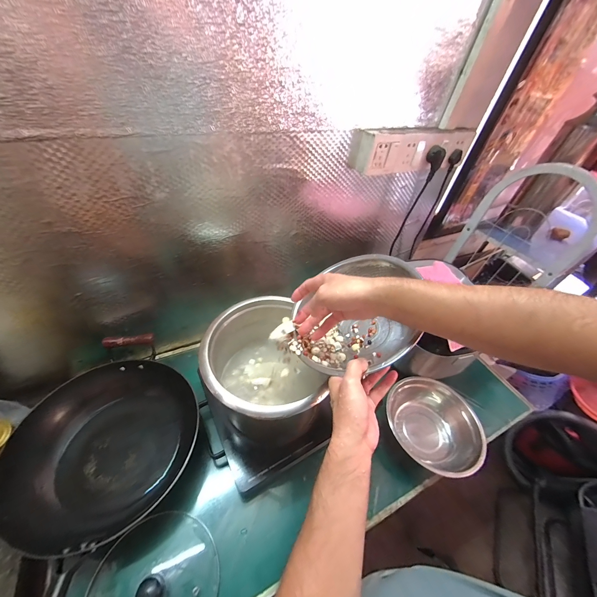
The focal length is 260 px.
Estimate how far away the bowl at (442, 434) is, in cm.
66.1
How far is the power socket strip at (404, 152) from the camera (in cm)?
66.1
